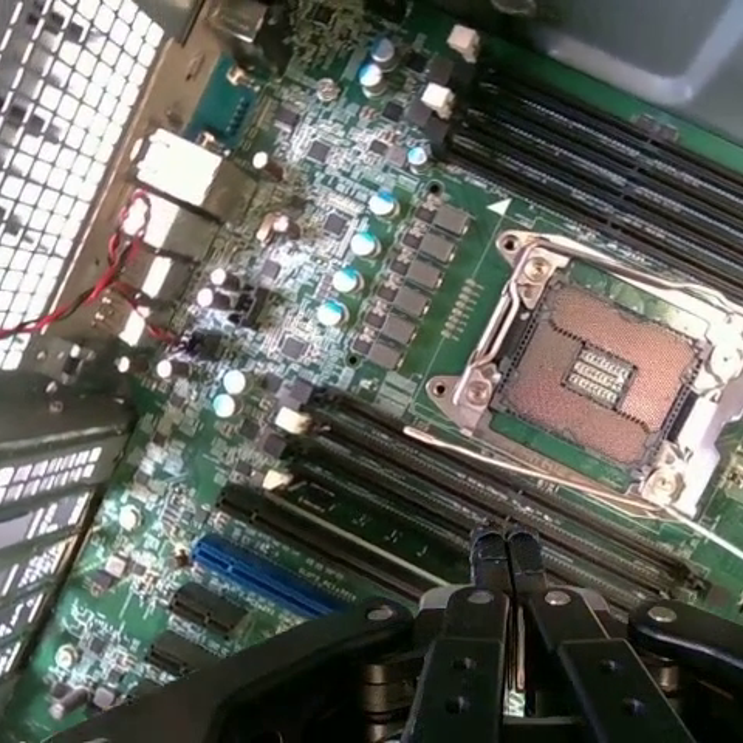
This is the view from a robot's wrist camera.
Question: The processor socket width?
Answer: Around 2.4 inches

Question: Say the depth of the processor socket.
Answer: Around 8.3 inches

